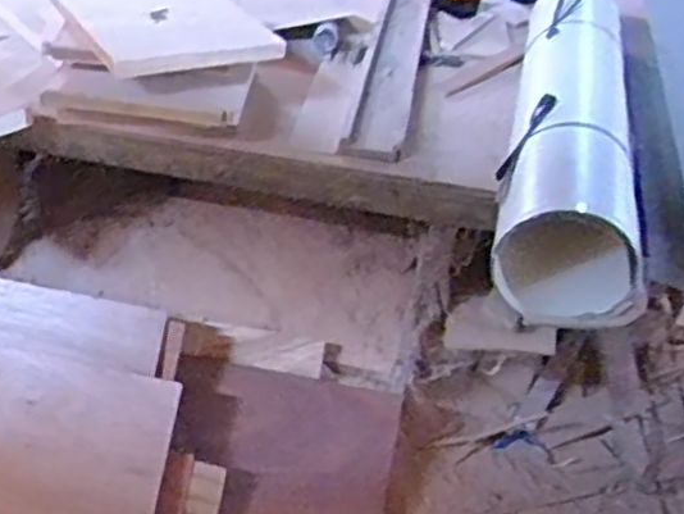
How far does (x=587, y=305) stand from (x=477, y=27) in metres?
1.384

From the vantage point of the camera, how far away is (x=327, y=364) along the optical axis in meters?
1.982

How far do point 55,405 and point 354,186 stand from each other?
2.565ft

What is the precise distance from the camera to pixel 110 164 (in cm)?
182.1

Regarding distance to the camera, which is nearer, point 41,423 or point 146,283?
point 41,423

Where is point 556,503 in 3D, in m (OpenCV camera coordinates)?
(0.529, 0.616, 2.108)

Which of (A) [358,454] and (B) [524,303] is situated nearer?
(B) [524,303]

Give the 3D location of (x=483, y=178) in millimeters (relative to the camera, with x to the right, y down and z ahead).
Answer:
(283, -153, 1823)

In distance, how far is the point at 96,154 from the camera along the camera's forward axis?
1.824 meters

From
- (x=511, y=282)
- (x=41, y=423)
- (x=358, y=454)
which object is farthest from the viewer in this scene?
(x=358, y=454)

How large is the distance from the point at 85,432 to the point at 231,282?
0.559m

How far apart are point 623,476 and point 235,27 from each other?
1523 millimetres

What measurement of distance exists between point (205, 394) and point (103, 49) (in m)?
0.800

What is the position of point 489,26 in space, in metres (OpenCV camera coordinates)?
(0.404, -0.645, 2.587)

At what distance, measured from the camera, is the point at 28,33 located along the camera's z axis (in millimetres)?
2095

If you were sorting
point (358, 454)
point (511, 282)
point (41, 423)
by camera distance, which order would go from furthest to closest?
point (358, 454), point (41, 423), point (511, 282)

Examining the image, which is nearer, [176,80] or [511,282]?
[511,282]

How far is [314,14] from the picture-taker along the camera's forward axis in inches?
105.01

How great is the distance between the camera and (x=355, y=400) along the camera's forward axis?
6.328ft

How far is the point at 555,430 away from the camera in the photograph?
2.305 meters

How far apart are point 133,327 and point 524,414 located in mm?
1106

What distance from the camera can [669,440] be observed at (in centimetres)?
245.8

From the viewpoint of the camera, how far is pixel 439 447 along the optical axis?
2.112 m
